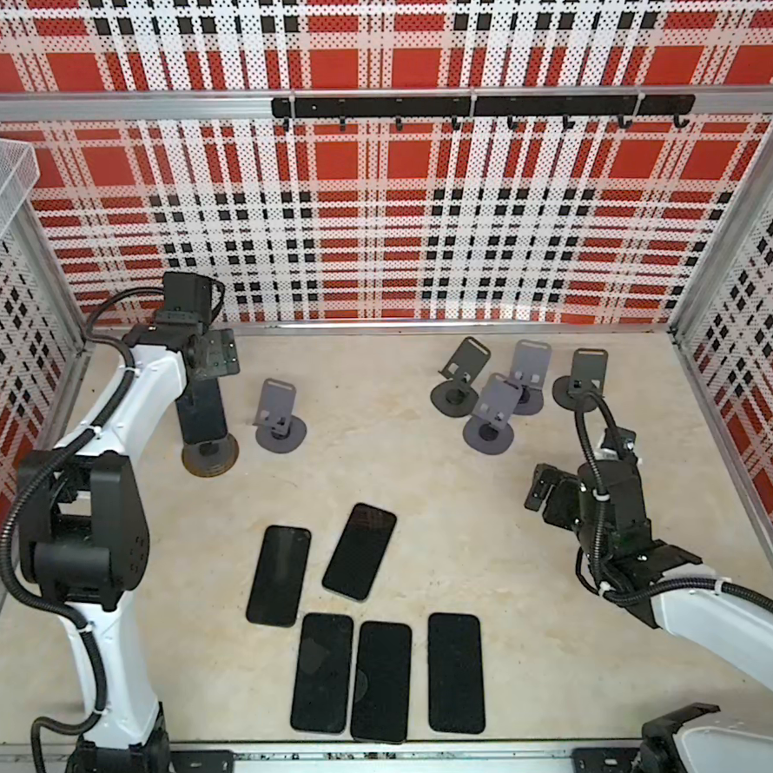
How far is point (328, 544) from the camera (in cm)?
94.6
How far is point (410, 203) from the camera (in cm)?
108.1
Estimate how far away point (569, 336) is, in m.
1.24
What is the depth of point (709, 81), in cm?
90.8
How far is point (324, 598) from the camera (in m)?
0.89
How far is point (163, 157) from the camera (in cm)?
99.3
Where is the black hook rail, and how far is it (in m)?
(509, 109), 0.899 m
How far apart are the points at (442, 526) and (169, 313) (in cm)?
51.0
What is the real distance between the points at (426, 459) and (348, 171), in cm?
48.5
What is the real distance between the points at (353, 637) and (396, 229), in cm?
67.8
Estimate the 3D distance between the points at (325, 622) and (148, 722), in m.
0.28
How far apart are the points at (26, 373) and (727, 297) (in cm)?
123.8
